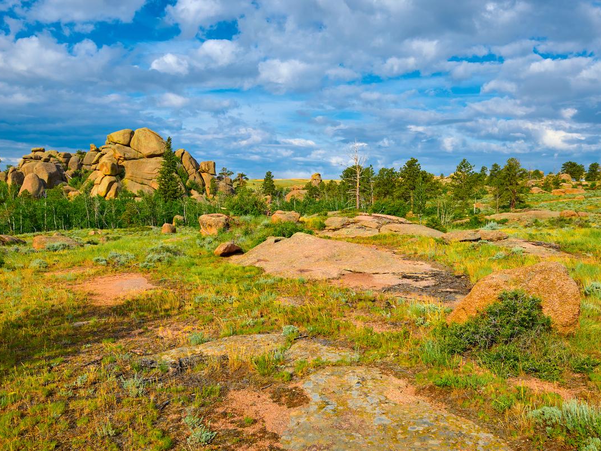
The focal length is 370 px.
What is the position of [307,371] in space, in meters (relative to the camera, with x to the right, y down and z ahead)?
(0.14, 2.78, 7.12)

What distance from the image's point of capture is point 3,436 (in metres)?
5.27

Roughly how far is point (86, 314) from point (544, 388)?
12.0 metres

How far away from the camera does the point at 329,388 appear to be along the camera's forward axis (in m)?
6.40

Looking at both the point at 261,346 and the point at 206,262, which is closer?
the point at 261,346

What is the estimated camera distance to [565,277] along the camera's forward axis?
8.03 meters

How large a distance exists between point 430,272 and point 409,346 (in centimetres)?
871

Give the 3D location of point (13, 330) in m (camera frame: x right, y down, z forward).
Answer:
(-7.65, 2.81, 9.97)

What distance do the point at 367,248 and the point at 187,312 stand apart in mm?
11104

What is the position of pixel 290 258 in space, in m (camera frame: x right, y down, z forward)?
(-0.51, 1.68, 18.97)

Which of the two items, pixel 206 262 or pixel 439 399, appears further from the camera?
pixel 206 262

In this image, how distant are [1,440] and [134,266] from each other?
50.8 ft

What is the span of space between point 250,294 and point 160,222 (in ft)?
214

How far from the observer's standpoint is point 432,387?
6.28 metres

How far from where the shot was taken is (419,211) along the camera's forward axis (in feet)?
165

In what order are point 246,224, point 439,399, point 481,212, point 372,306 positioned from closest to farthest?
point 439,399, point 372,306, point 246,224, point 481,212

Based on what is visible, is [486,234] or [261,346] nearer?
[261,346]

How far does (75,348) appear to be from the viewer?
875 centimetres

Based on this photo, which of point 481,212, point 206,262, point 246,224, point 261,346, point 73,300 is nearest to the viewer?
point 261,346

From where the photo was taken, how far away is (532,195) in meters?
79.0

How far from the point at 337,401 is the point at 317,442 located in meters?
1.06

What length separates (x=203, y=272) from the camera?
17552 millimetres

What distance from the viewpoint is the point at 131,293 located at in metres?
14.2
